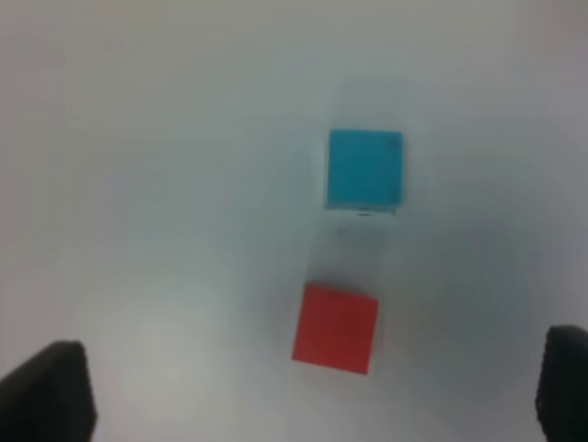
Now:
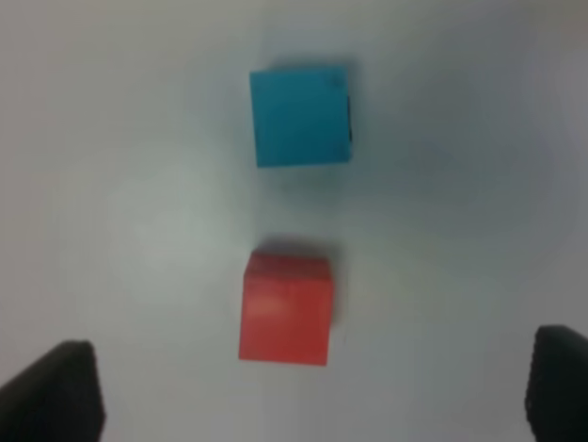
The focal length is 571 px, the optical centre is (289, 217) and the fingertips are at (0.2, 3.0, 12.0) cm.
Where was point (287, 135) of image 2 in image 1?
[353, 178]
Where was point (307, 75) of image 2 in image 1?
[372, 136]
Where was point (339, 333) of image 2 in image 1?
[379, 356]
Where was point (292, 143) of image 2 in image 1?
[356, 185]
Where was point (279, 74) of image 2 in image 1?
[351, 133]
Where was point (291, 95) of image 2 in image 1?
[358, 149]
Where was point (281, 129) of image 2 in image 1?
[349, 174]
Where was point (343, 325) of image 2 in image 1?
[383, 350]
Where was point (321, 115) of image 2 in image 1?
[380, 166]
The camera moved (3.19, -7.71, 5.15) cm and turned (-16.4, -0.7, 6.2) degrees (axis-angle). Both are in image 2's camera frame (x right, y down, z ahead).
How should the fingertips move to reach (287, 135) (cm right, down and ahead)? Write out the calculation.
Same point in image 1: (353, 178)
Lens distortion: small
With the camera's turn undone = (353, 178) rotated by (16.4, 0.7, -6.2) degrees = (350, -2)
Disparity in y = -2 − 135 = -137 px
Pixels from centre = -2 − 217 = -219 px
Depth = (focal length × move down − pixels from centre × move ahead) ÷ disparity = (571 × (-7.71) − (-219) × 5.15) ÷ (-137) = (-4402.41 − (-1127.85)) ÷ (-137) = -3274.56 ÷ (-137) = 23.9 cm
Right of the camera = (x − centre x) × depth ÷ focal length = (287 − 289) × 23.9 ÷ 571 = -0.1 cm
Down from the camera = (y − centre y) × depth ÷ focal length = (135 − 217) × 23.9 ÷ 571 = -3.4 cm
Offset = (right, down, depth) − fingertips = (-0.1, -3.4, 23.9) − (0.2, 3.0, 12.0) = (-0.3, -6.4, 11.9) cm
Between the fingers? no
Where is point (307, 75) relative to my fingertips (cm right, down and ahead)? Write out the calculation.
Same point in image 1: (372, 136)
Lens distortion: small
With the camera's turn undone = (372, 136) rotated by (16.4, 0.7, -6.2) degrees = (367, -53)
Disparity in y = -53 − 75 = -128 px
Pixels from centre = -53 − 217 = -270 px
Depth = (focal length × move down − pixels from centre × move ahead) ÷ disparity = (571 × (-7.71) − (-270) × 5.15) ÷ (-128) = (-4402.41 − (-1390.5)) ÷ (-128) = -3011.91 ÷ (-128) = 23.5 cm
Right of the camera = (x − centre x) × depth ÷ focal length = (307 − 289) × 23.5 ÷ 571 = 0.7 cm
Down from the camera = (y − centre y) × depth ÷ focal length = (75 − 217) × 23.5 ÷ 571 = -5.8 cm
Offset = (right, down, depth) − fingertips = (0.7, -5.8, 23.5) − (0.2, 3.0, 12.0) = (0.5, -8.8, 11.5) cm
Between the fingers? no
